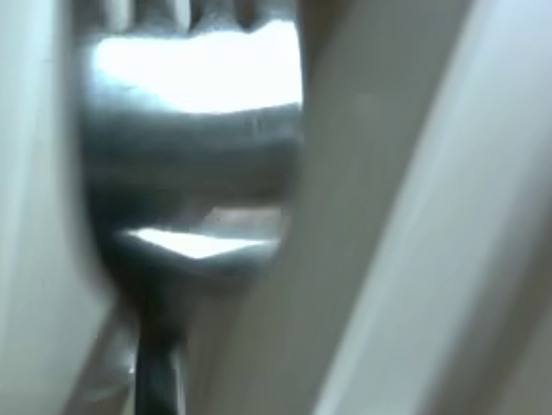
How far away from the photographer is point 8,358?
0.620 ft

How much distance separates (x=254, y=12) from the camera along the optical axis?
0.533 feet

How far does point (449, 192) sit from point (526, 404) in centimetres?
8.1

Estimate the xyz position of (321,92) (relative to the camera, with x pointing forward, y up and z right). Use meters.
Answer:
(0.184, 0.032, 0.012)

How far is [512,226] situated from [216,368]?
0.107m

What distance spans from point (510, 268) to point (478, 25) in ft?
0.267

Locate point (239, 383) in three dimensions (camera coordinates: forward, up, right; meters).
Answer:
(0.213, -0.061, -0.013)

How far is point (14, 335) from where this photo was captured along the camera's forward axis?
0.614 ft

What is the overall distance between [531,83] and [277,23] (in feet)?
0.269

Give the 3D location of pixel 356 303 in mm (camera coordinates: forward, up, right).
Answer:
(213, -32, 25)

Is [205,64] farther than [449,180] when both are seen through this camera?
No

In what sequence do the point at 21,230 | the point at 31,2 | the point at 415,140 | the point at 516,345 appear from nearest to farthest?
the point at 31,2
the point at 21,230
the point at 415,140
the point at 516,345

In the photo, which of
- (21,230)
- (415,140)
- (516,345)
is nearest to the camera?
(21,230)

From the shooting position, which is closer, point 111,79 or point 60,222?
point 111,79

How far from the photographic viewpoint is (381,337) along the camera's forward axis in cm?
22.1

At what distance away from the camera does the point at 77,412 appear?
0.200m

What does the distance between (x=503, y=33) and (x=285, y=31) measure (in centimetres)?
6.6

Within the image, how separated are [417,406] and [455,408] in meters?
0.014

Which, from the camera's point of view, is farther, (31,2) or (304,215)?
(304,215)

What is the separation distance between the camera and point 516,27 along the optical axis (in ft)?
0.635

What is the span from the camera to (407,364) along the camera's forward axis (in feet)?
0.748

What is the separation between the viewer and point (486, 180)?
0.209m

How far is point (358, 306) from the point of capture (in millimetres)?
214
